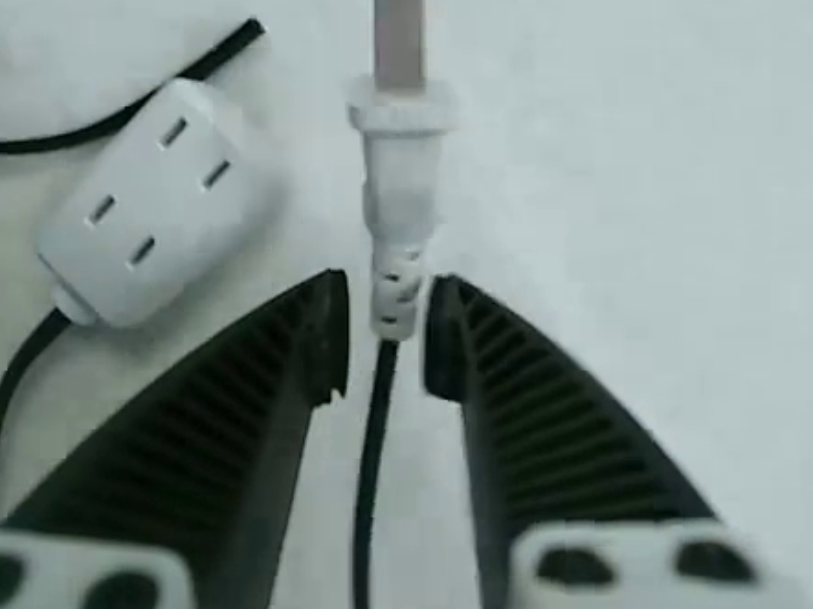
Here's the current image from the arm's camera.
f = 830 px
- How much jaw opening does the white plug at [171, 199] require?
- Best guess: 3.0 cm.
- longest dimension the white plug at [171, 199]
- That's around 5.6 cm.
